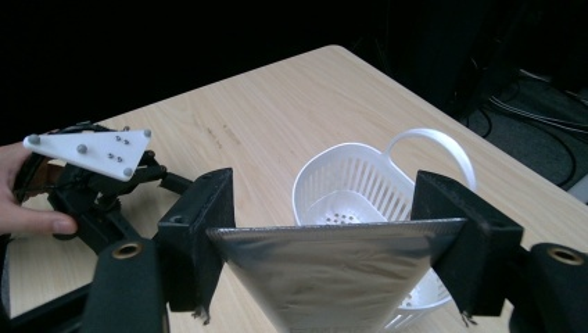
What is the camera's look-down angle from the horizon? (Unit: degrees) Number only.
49
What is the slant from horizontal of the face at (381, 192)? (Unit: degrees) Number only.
89
